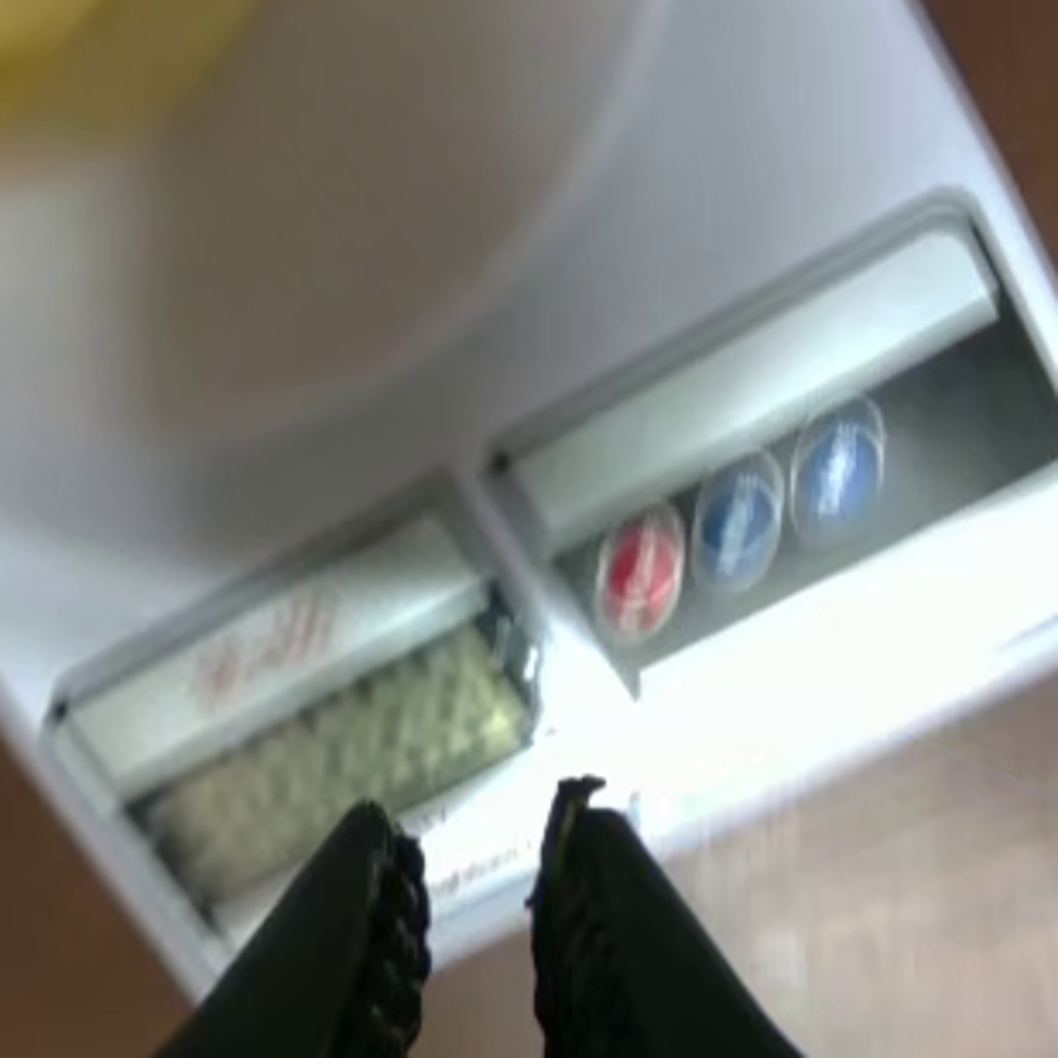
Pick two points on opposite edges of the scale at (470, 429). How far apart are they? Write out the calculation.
Actual size ≈ 12.0 cm
Opposite edges: (257, 24), (684, 844)
Size in pixels = √((684 - 257)² + (844 - 24)²) = 925 px
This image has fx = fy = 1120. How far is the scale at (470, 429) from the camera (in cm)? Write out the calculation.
Distance = focal length × actual size / size in pixels = 1120 × 12.0 / 925 = 14.5 cm
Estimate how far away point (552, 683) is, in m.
0.152
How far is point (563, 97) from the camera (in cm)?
12.8
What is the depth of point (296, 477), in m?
0.148
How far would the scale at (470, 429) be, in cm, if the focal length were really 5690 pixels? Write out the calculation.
Distance = focal length × actual size / size in pixels = 5690 × 12.0 / 925 = 73.8 cm
